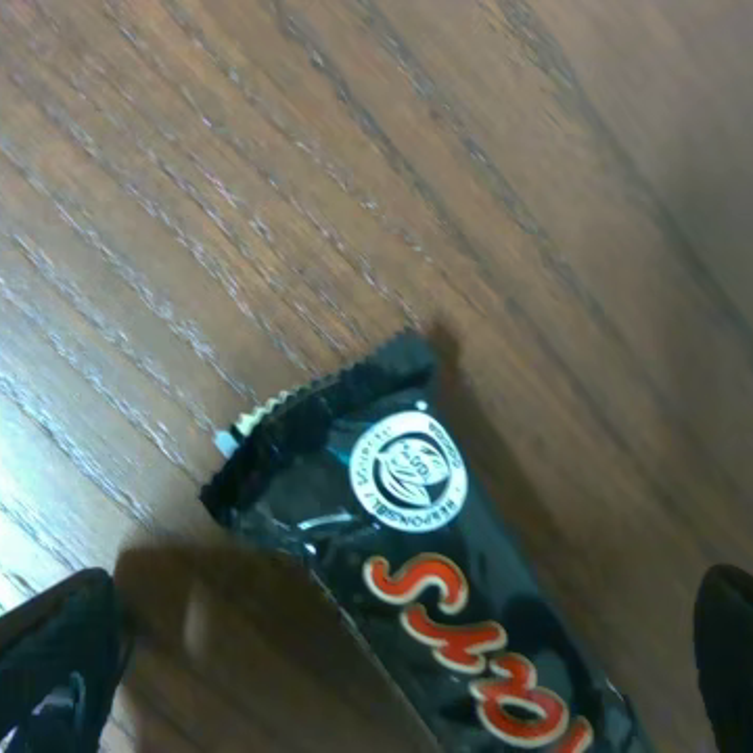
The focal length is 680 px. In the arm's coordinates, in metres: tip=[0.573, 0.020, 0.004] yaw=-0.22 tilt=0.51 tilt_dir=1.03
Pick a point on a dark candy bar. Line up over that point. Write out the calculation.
Dark candy bar: at (346, 490)
Where the gripper would land: (396, 622)
Gap right in the image ≈ -0.008 m
Gap up in the image ≈ 0.020 m
Image right, in the arm's axes = (cos(yaw), sin(yaw)) = (cos(-0.22), sin(-0.22)) = (0.976, -0.218)
Image up, in the arm's axes = (-sin(yaw), cos(yaw)) = (0.218, 0.976)
Move = gap right · image right + gap up · image up = -0.008 · (0.976, -0.218) + 0.020 · (0.218, 0.976) = (-0.003, 0.021) m
New position = tip + move = (0.573, 0.020) + (-0.003, 0.021) = (0.570, 0.041) m
Distance to move = √((-0.003)² + 0.021²) = 0.021 m
Already lined up (within 0.02 m)? 0.021 ≥ 0.02, so no
